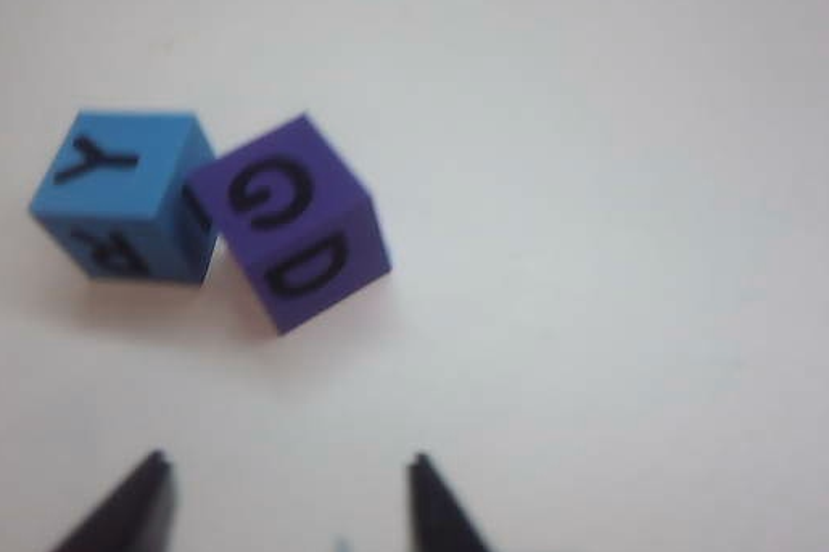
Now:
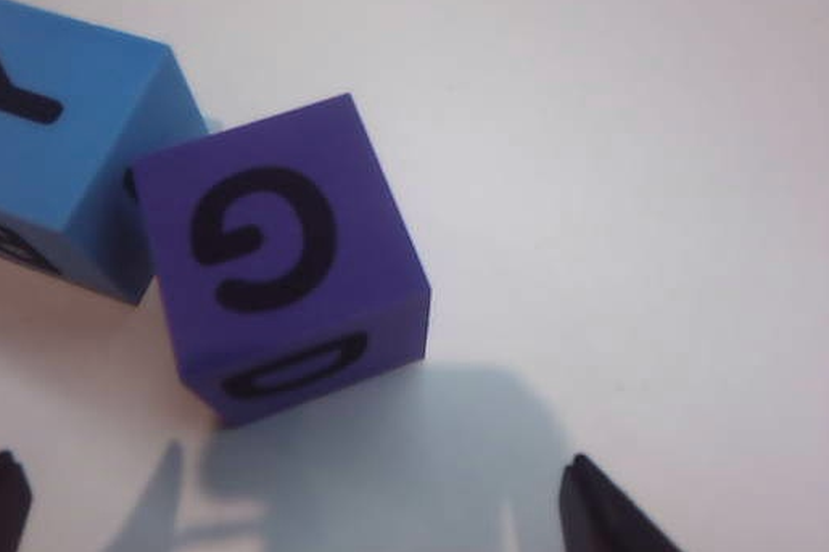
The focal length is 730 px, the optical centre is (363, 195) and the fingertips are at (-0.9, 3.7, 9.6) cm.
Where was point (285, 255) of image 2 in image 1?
[285, 198]
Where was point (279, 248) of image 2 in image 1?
[281, 195]
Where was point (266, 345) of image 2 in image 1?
[285, 243]
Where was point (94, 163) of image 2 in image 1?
[164, 181]
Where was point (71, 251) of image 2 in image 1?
[158, 238]
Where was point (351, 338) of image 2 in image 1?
[335, 239]
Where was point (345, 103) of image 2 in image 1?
[305, 117]
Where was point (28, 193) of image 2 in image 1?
[128, 203]
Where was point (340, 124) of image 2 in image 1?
[304, 128]
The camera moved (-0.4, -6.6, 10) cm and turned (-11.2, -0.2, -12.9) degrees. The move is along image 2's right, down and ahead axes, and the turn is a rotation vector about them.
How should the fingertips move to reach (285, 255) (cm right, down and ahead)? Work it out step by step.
In image 1: (285, 198)
Lens distortion: small
Corrected for the turn = (285, 198) rotated by (11.2, 0.2, 12.9) degrees = (304, 37)
Shift in y = 37 - 255 = -218 px
Pixels from centre = 37 - 195 = -158 px
Depth = (focal length × move down - pixels from centre × move ahead) / shift = (730 × (-6.6) - (-158) × 10) / (-218) = (-4818 - (-1580)) / (-218) = -3238 / (-218) = 14.9 cm
Right of the camera = (x - centre x) × depth / focal length = (285 - 363) × 14.9 / 730 = -1.6 cm
Down from the camera = (y - centre y) × depth / focal length = (255 - 195) × 14.9 / 730 = 1.2 cm
From the fingertips = (right, down, depth) - fingertips = (-1.6, 1.2, 14.9) - (-0.9, 3.7, 9.6) = (-0.7, -2.5, 5.3) cm
Between the fingers? no
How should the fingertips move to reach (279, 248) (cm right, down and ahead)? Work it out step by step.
In image 1: (281, 195)
Lens distortion: small
Corrected for the turn = (281, 195) rotated by (11.2, 0.2, 12.9) degrees = (300, 33)
Shift in y = 33 - 248 = -215 px
Pixels from centre = 33 - 195 = -162 px
Depth = (focal length × move down - pixels from centre × move ahead) / shift = (730 × (-6.6) - (-162) × 10) / (-215) = (-4818 - (-1620)) / (-215) = -3198 / (-215) = 14.9 cm
Right of the camera = (x - centre x) × depth / focal length = (279 - 363) × 14.9 / 730 = -1.7 cm
Down from the camera = (y - centre y) × depth / focal length = (248 - 195) × 14.9 / 730 = 1.1 cm
From the fingertips = (right, down, depth) - fingertips = (-1.7, 1.1, 14.9) - (-0.9, 3.7, 9.6) = (-0.8, -2.6, 5.3) cm
Between the fingers? no
